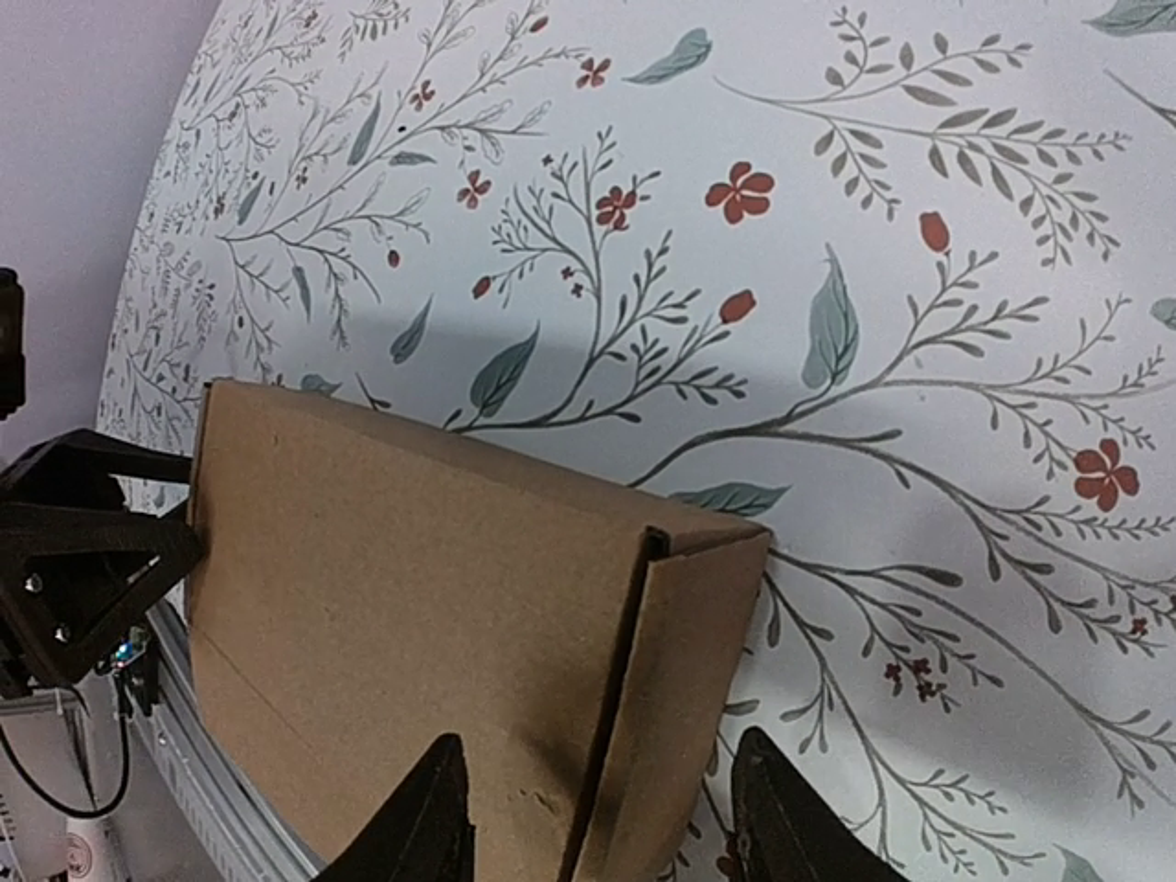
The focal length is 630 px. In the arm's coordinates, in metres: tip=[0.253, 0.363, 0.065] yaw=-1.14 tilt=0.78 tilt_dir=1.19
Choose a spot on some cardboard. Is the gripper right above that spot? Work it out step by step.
Cardboard: pixel (410, 583)
Going straight down, the gripper lands at: (611, 752)
Offset right in the image ≈ -0.046 m
Offset up in the image ≈ 0.027 m
Image right, in the arm's axes = (cos(yaw), sin(yaw)) = (cos(-1.14), sin(-1.14)) = (0.418, -0.909)
Image up, in the arm's axes = (-sin(yaw), cos(yaw)) = (0.909, 0.418)
Move = offset right × image right + offset up × image up = -0.046 × (0.418, -0.909) + 0.027 × (0.909, 0.418) = (0.005, 0.053) m
New position = tip + move = (0.253, 0.363) + (0.005, 0.053) = (0.258, 0.416) m
Length of the move = √(0.005² + 0.053²) = 0.053 m
Lined up (within 0.02 m)? 0.053 ≥ 0.02, so no
